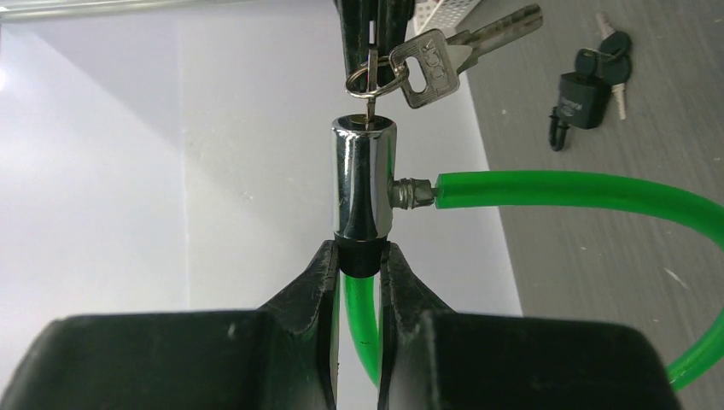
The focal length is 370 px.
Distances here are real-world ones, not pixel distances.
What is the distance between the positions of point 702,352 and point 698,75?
0.732 feet

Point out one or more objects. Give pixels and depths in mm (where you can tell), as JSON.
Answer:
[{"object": "chrome cylinder", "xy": [362, 179], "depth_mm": 120}, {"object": "thin silver key", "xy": [370, 107]}]

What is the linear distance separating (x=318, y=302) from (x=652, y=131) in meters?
0.386

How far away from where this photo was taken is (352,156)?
0.117 metres

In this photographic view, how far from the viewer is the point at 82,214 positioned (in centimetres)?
68.5

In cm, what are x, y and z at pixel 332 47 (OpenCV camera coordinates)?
(-6.1, -33.5, 77.0)

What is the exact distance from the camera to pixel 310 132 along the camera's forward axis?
2.388 ft

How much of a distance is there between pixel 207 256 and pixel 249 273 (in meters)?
0.085

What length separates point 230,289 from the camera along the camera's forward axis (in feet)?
2.172

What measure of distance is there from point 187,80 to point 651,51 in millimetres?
752

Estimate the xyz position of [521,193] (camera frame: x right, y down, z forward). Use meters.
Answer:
(0.055, -0.005, 0.126)

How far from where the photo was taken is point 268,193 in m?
0.700

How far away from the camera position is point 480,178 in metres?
0.127

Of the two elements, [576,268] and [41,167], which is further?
[41,167]

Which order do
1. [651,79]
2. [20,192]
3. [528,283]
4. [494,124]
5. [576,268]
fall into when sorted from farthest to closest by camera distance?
1. [20,192]
2. [494,124]
3. [528,283]
4. [576,268]
5. [651,79]

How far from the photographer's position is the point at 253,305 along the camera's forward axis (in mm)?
658

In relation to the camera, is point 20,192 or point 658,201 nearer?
point 658,201

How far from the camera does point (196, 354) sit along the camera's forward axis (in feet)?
0.106
